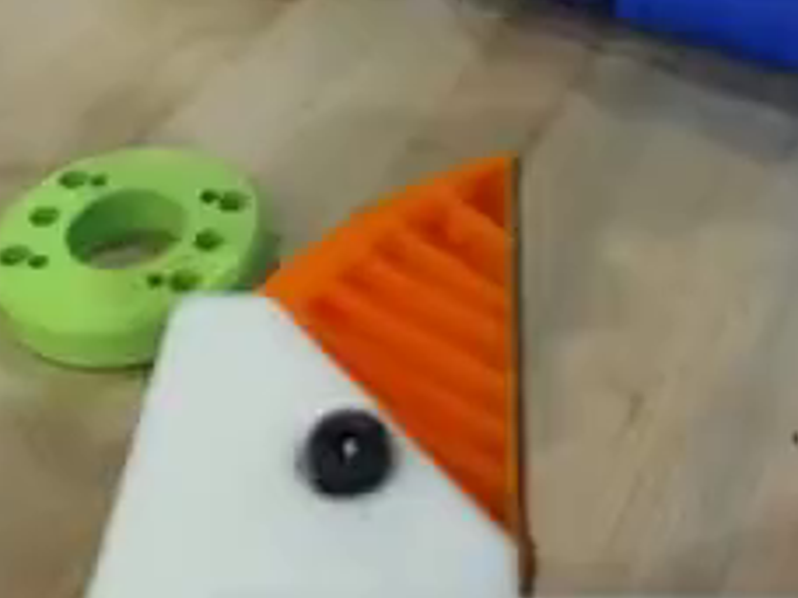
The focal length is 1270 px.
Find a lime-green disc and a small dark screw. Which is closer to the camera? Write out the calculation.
Lime-green disc: pixel (134, 232), depth ~ 42.7 cm
Small dark screw: pixel (351, 438), depth ~ 13.1 cm
Comparison: 13.1 < 42.7
Answer: small dark screw
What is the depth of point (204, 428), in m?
0.134
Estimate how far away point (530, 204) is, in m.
0.444
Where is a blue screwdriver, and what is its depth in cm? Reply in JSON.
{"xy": [747, 1], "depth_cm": 48.5}
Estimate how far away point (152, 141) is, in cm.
47.6
